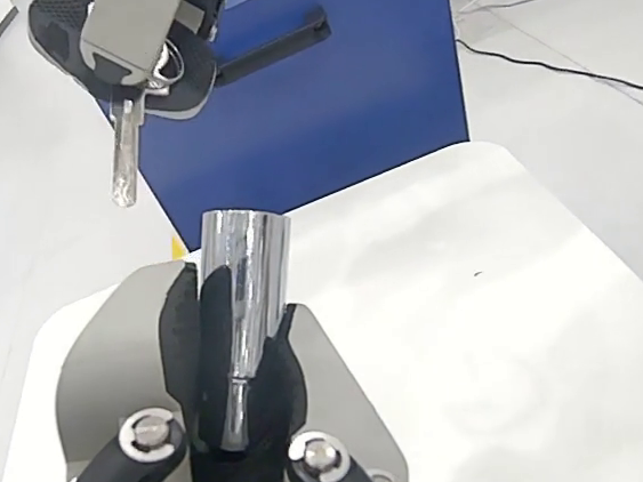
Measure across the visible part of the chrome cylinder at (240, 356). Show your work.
Real size ≈ 5.2 cm
Endpoints: (238, 450), (245, 211)
Size in the image = sqrt((245 - 238)^2 + (450 - 211)^2) = 239 px
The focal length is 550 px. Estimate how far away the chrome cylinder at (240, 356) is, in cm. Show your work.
Distance from the camera = focal length * real size / size in the image = 550 * 5.2 / 239 = 12.0 cm
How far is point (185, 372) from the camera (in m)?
0.110
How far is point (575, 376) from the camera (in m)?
0.384
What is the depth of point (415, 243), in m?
0.536
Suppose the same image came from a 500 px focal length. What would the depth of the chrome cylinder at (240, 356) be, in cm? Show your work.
Distance from the camera = focal length * real size / size in the image = 500 * 5.2 / 239 = 10.9 cm
